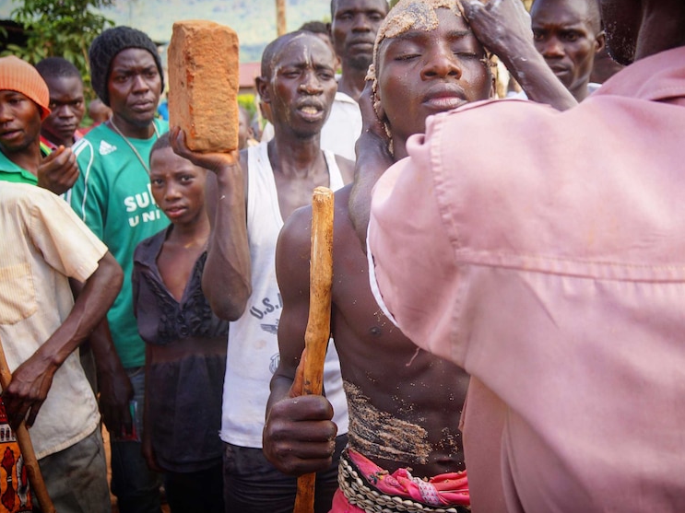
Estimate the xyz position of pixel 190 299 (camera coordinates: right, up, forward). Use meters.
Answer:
(-0.75, -0.21, 3.22)

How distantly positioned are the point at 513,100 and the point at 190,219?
2781mm

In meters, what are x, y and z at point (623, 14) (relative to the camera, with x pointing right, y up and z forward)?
(0.51, 0.44, 1.20)

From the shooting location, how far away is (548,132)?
2.94ft

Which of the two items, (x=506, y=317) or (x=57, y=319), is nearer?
(x=506, y=317)

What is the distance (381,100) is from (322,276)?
65cm

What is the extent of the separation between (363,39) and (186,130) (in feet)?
7.70

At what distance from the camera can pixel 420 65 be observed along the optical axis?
6.72ft

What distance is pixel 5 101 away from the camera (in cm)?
407

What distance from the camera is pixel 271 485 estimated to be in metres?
2.80

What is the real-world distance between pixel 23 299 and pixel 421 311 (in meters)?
2.27

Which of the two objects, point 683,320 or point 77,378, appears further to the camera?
point 77,378

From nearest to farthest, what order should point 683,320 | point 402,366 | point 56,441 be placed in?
point 683,320 → point 402,366 → point 56,441

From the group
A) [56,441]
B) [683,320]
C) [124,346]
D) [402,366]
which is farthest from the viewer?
[124,346]

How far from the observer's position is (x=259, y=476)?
2.81 m

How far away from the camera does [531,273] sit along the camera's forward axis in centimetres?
90

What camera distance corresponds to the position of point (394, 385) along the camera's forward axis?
2.01 metres

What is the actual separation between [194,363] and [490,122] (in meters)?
2.59

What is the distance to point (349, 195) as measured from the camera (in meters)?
1.98

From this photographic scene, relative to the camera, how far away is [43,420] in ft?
9.25

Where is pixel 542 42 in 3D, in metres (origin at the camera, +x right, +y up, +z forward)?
(1.01, 1.08, 3.33)

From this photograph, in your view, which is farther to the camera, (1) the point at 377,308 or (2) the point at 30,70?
(2) the point at 30,70

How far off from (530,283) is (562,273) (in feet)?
0.14
